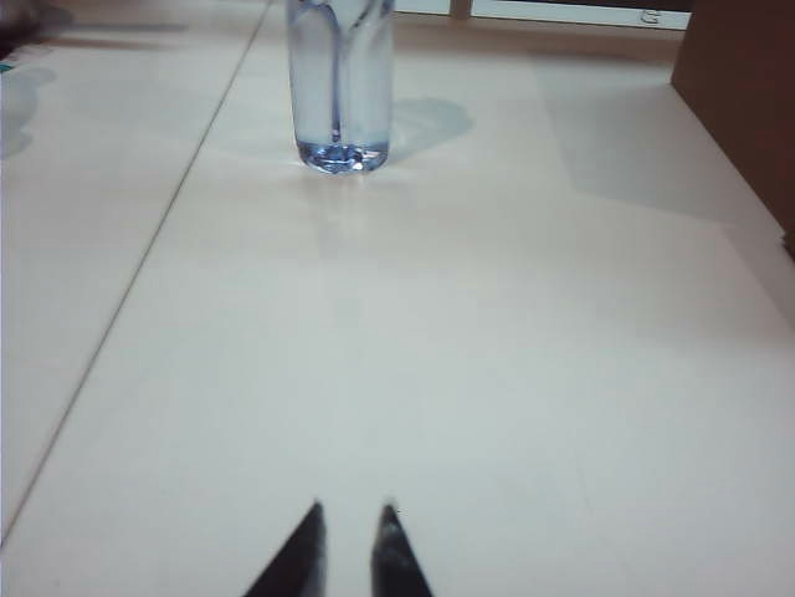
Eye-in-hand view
Side of the bottle @ [338, 37] with respect to the end effector: left or right? -> Left.
Advance the TCP 200 mm along its approach direction: would it remain short of the bottle @ [338, 37]? (Y/N) -> Y.
Identify whether the end effector should move up or down in the wrist image to point at the bottle @ [338, 37]. -> Up.
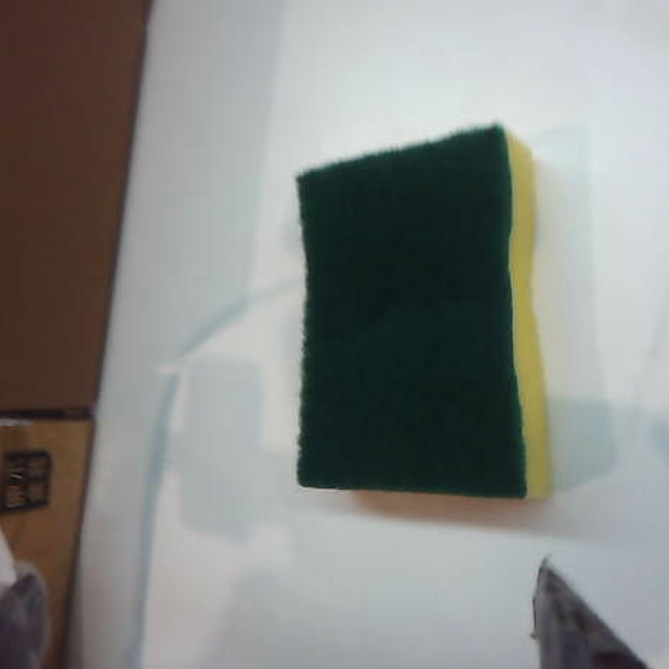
Side of the sponge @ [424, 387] with respect to the end effector: left or right? -> Right.
Advance the TCP 40 mm along its approach direction: would it remain short of the sponge? (Y/N) -> Y.
